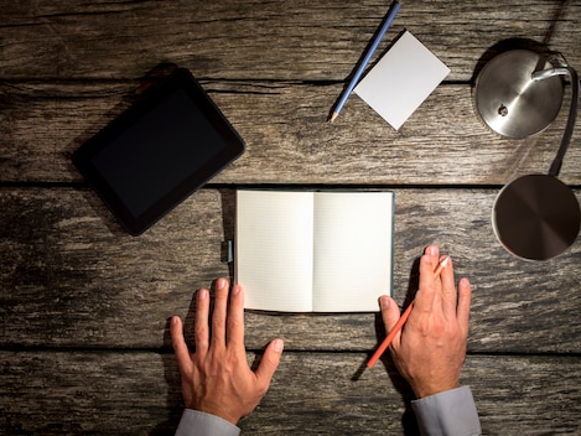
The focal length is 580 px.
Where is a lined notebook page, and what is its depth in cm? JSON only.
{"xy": [275, 249], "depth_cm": 79.3}
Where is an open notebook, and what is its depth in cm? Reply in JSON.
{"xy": [314, 249], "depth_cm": 79.4}
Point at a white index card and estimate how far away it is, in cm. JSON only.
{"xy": [401, 79], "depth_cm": 80.3}
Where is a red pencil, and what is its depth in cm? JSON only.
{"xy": [403, 318], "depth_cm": 79.3}
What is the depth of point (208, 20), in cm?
81.4
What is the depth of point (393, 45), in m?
0.807
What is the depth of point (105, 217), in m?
0.820
